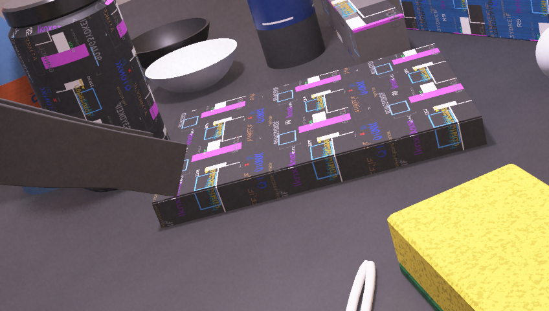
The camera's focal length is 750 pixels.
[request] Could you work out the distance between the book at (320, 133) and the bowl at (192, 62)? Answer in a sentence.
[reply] The distance of the book at (320, 133) from the bowl at (192, 62) is about 300 millimetres.
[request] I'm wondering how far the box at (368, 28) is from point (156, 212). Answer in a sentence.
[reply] The distance from point (156, 212) to the box at (368, 28) is 250 millimetres.
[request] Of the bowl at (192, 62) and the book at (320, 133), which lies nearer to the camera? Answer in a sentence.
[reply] Of the bowl at (192, 62) and the book at (320, 133), the one in front from the camera's view is the book.
